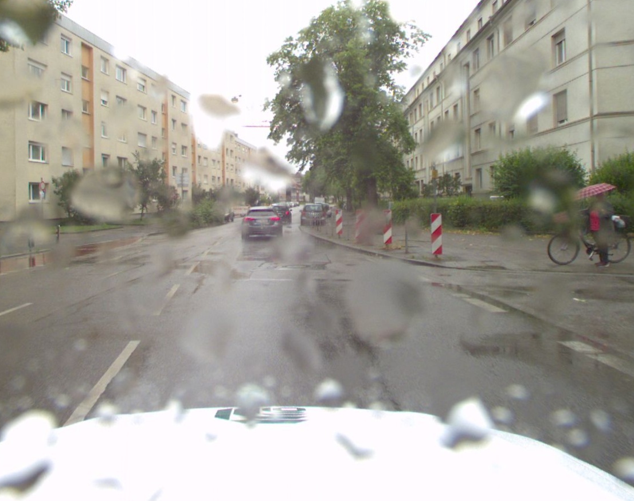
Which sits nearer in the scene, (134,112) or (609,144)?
(609,144)

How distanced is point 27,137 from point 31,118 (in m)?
1.58

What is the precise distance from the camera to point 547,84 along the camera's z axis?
99.5 feet

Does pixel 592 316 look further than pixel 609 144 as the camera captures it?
No

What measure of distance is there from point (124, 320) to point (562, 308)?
5694mm

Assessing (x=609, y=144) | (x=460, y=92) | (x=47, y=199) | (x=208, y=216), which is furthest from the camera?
(x=460, y=92)

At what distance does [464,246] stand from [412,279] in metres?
1.75

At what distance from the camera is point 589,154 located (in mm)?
26300

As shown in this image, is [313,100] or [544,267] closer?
[544,267]

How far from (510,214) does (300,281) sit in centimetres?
843

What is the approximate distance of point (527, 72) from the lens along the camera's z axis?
3300cm

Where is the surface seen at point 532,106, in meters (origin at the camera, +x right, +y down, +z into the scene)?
(12.17, -8.26, 33.04)

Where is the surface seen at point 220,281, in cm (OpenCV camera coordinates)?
(-191, 57, 1063)

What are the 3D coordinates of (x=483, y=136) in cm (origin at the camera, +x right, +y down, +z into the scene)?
(1204, -846, 4237)

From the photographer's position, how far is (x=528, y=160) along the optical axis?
23.3 meters

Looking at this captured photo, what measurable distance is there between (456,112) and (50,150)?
34.5 m

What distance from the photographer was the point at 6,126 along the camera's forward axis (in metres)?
32.8

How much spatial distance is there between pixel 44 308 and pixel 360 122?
1323 inches

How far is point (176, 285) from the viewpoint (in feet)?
32.8

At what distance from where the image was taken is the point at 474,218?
942 inches

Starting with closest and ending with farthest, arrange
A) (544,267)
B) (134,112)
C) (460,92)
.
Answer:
(544,267) < (460,92) < (134,112)

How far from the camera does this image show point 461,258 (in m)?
14.2

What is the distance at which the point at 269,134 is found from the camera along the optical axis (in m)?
43.7
